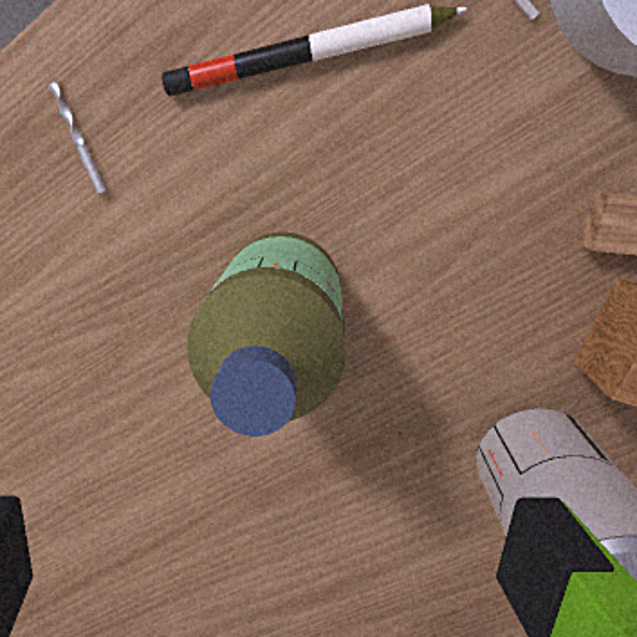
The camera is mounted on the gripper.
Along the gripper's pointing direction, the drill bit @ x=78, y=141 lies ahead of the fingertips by 23.8 cm.
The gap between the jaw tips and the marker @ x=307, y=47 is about 24.2 cm.
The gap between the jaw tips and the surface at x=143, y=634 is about 37.7 cm.
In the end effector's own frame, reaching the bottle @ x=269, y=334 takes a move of 0.6 cm to the right, 0.9 cm up and 9.7 cm forward.
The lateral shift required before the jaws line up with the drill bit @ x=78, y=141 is 9.2 cm to the left.
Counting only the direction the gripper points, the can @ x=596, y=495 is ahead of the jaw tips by 10.4 cm.
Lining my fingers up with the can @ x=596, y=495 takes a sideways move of 15.5 cm to the right.
